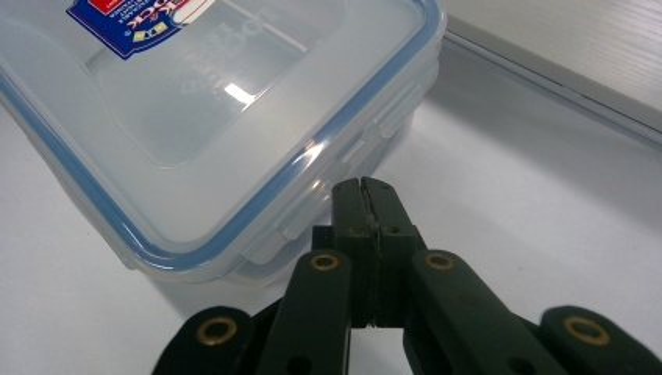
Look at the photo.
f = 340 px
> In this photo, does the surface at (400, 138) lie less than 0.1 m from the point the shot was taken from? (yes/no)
no
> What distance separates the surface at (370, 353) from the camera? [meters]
0.13 m
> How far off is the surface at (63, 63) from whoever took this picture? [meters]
0.12 m
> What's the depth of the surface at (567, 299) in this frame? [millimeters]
132 mm
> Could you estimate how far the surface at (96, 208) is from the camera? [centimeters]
9 cm
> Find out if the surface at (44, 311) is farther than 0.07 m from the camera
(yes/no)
yes
